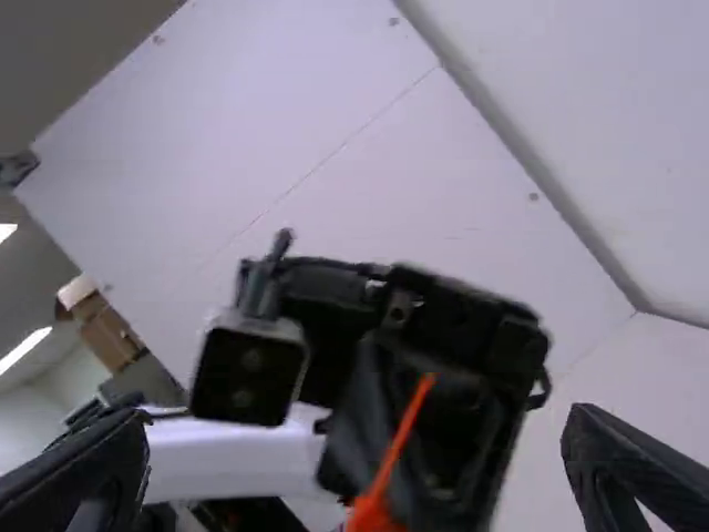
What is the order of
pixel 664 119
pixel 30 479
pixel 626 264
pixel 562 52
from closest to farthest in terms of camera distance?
pixel 30 479, pixel 664 119, pixel 562 52, pixel 626 264

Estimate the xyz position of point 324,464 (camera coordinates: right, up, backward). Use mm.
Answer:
(-13, -80, -180)

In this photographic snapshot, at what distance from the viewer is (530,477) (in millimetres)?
675

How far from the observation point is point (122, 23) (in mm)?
750

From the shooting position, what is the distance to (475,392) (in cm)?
15.8

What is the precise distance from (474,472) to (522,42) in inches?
25.99

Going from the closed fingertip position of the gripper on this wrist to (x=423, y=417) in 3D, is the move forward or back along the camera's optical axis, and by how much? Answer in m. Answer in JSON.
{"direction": "forward", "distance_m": 0.062}

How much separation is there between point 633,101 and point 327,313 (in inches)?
20.73

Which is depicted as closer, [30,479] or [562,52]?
[30,479]

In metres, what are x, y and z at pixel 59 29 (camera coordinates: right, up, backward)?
(-0.468, 0.381, -0.679)

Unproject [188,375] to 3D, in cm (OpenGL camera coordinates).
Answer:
(-32.6, -20.3, -84.4)

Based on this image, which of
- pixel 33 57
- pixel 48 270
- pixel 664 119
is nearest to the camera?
pixel 664 119

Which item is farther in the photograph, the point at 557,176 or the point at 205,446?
the point at 557,176

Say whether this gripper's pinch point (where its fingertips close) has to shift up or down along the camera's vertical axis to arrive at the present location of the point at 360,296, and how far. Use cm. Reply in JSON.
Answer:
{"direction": "up", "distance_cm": 2.3}

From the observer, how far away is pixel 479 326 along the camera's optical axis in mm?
171

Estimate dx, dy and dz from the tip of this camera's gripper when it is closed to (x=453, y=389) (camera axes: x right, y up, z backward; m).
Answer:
(0.035, -0.009, -0.064)

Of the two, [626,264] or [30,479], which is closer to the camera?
[30,479]

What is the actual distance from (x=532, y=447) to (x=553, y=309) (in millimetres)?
260

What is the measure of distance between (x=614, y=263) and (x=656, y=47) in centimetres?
47.4

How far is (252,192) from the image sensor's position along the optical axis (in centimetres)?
81.5

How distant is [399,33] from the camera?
2.603 ft

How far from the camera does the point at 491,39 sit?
674 millimetres

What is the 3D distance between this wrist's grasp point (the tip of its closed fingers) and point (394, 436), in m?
0.036

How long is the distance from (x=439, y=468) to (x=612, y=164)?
0.639 metres

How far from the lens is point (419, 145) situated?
2.661 feet

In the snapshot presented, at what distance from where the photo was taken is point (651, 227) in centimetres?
65.2

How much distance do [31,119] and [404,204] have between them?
693 mm
